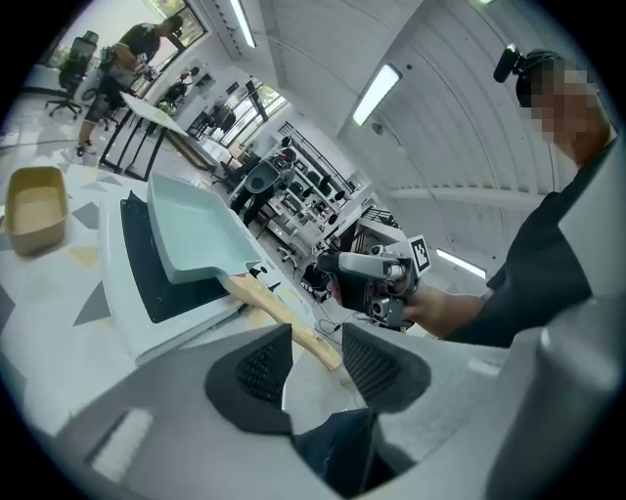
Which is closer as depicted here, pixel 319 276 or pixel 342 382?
pixel 342 382

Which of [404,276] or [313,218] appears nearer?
[404,276]

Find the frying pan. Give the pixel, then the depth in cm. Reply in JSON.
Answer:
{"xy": [193, 231], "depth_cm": 19.2}

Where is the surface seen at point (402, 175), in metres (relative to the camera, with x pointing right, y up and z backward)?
(1.720, 1.531, -2.478)

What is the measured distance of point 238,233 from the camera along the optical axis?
262 mm

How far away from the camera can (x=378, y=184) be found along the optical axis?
10.799 feet

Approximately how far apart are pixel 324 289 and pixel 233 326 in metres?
2.360

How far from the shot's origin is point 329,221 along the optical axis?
10.240 ft

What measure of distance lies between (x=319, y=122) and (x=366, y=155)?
1.317 meters

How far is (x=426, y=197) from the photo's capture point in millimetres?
2212

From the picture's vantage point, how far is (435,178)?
180.2 centimetres

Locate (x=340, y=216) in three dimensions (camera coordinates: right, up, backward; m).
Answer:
(0.606, 0.861, -3.412)

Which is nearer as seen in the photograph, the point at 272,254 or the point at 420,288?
the point at 420,288

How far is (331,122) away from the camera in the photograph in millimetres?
2668

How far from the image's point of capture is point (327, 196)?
2.982 m

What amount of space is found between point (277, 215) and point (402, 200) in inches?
115.92

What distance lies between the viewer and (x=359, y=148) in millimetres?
2887

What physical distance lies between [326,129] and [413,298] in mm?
3856
